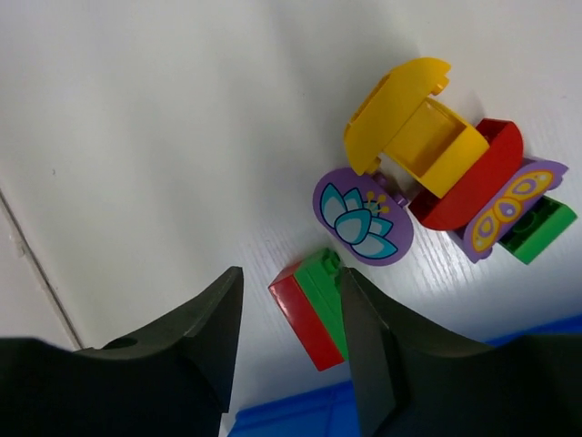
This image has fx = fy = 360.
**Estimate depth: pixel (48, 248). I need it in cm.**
29.5

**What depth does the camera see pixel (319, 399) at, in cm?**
25.1

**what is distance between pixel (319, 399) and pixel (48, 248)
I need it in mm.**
249

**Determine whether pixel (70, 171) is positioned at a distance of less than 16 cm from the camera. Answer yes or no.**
no

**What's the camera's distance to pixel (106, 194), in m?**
0.271

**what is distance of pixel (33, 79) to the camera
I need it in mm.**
266

